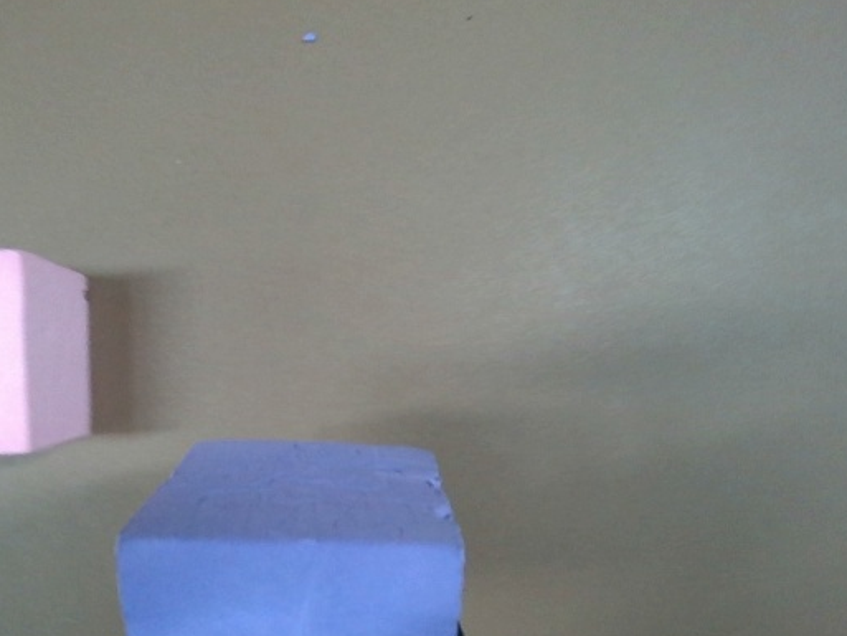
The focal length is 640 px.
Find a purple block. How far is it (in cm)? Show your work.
Pixel: (291, 572)
Endpoints: (124, 614), (458, 614)
Size in the image = 458 − 124 = 334 px
True size ≈ 5.8 cm
Distance from the camera = focal length × true size ÷ size in the image = 640 × 5.8 ÷ 334 = 11.1 cm
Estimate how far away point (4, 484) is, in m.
0.25
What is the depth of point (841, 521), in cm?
27.1
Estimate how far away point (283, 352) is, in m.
0.26
